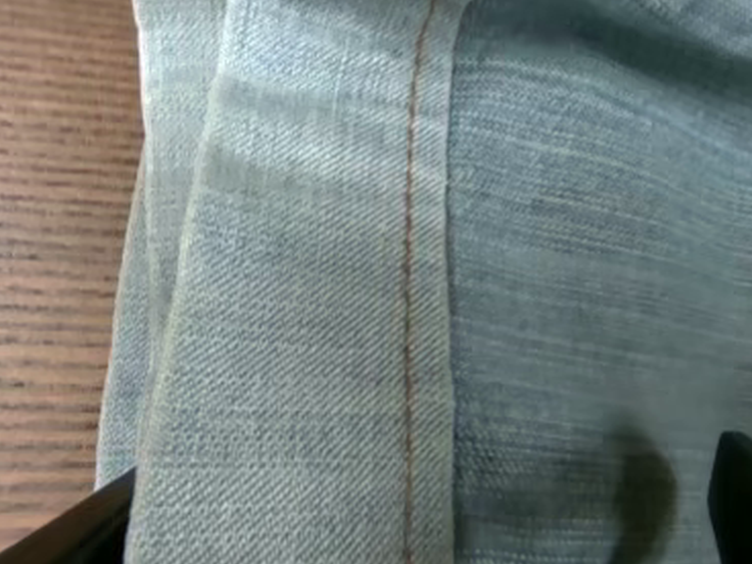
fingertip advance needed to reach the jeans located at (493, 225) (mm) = 26
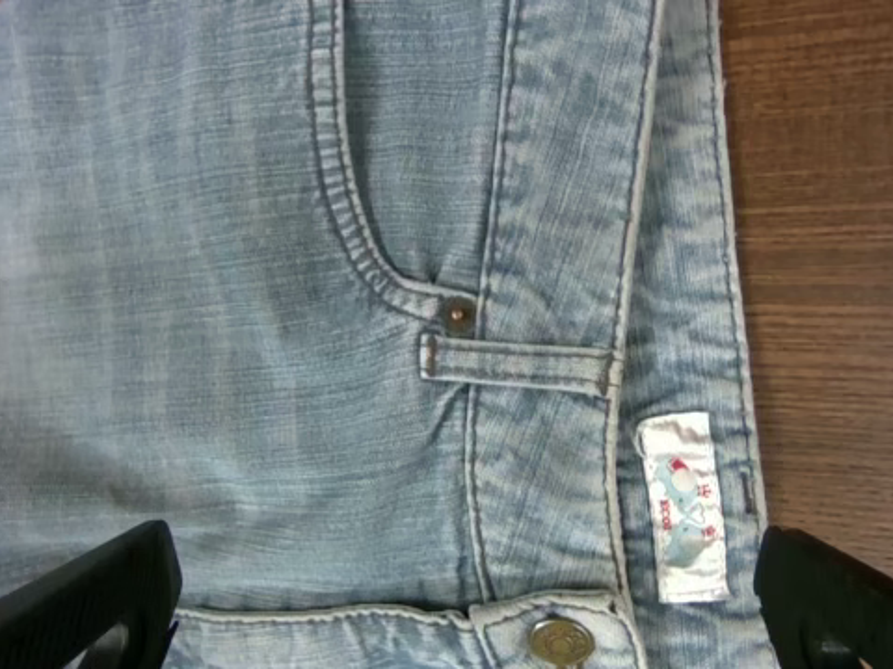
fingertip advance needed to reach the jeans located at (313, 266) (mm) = 109
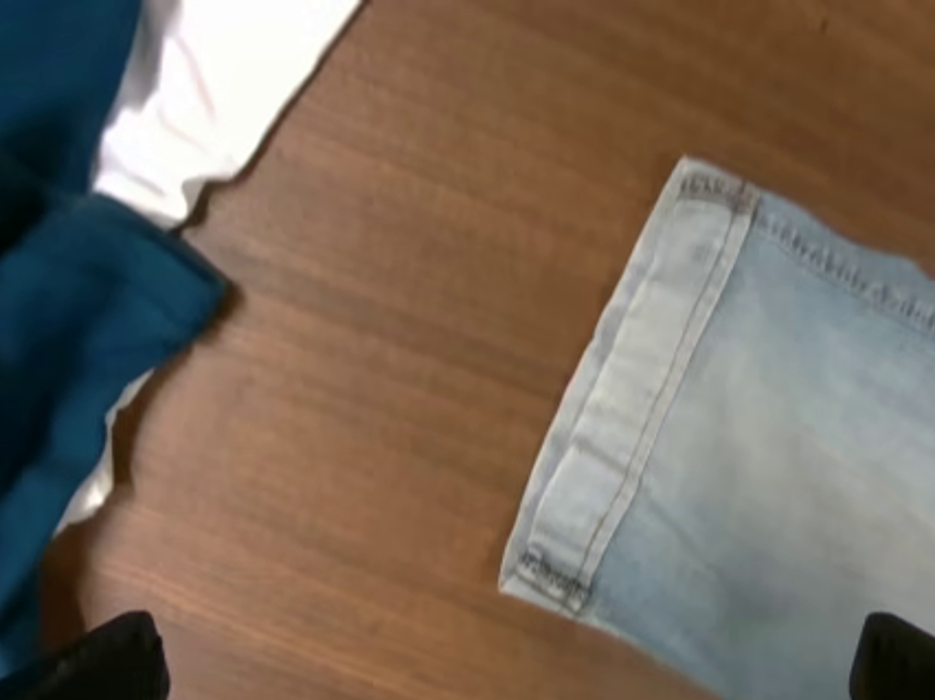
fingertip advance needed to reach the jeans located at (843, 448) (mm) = 207
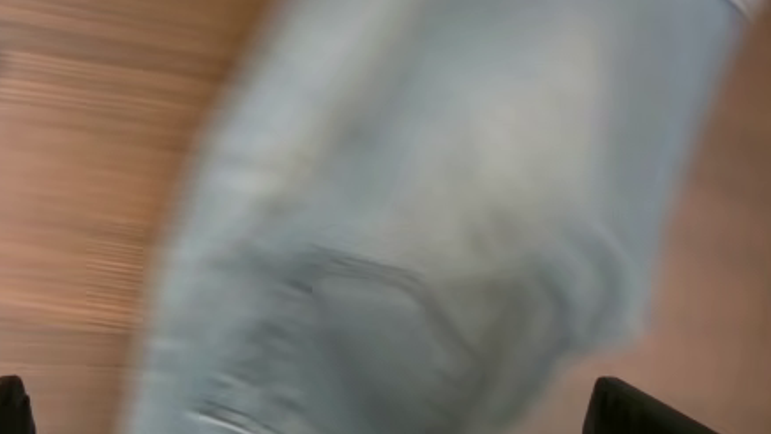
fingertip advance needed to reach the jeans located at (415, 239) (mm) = 229
